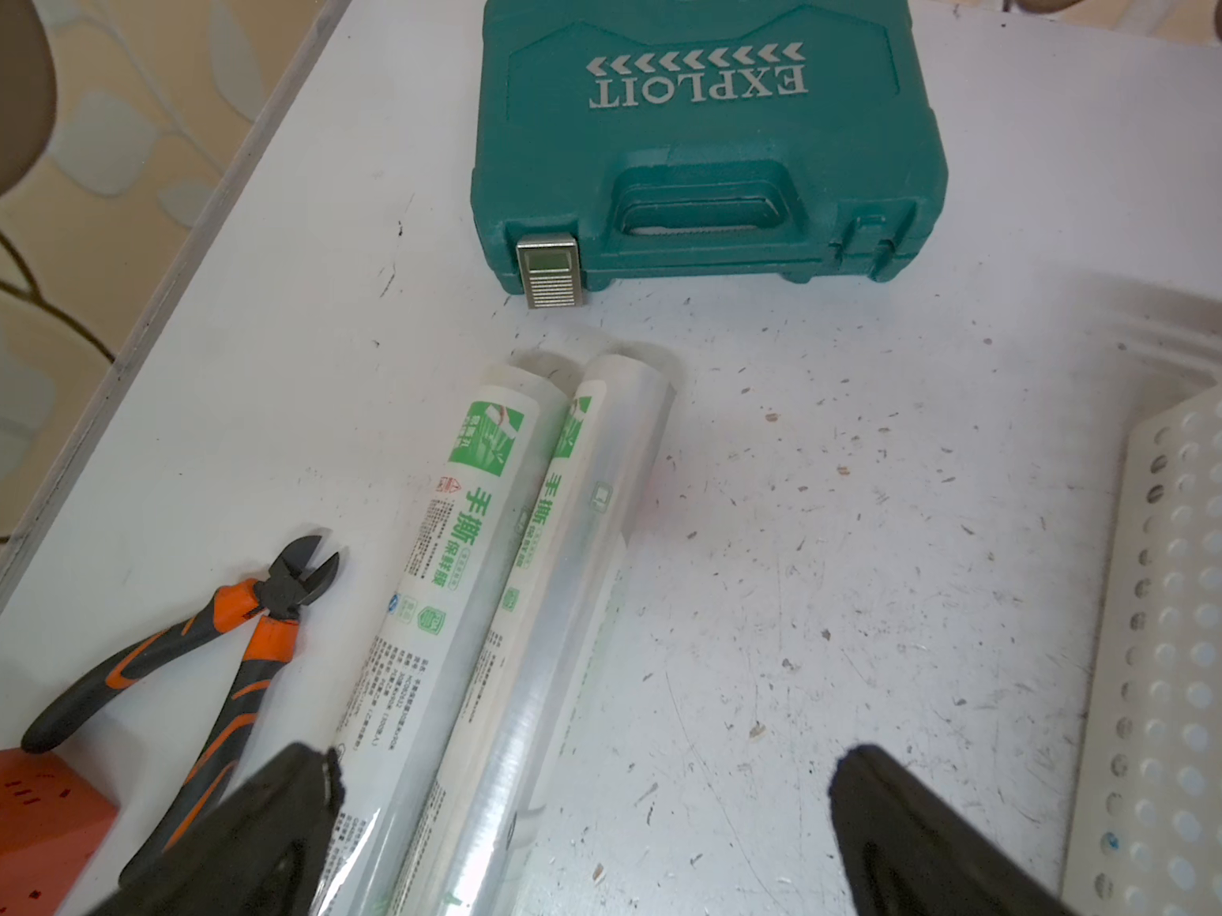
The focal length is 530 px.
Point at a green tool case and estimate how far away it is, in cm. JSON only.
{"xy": [698, 136], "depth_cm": 27.7}
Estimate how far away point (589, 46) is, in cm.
30.1
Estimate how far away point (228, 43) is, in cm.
39.1
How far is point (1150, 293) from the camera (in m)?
0.299
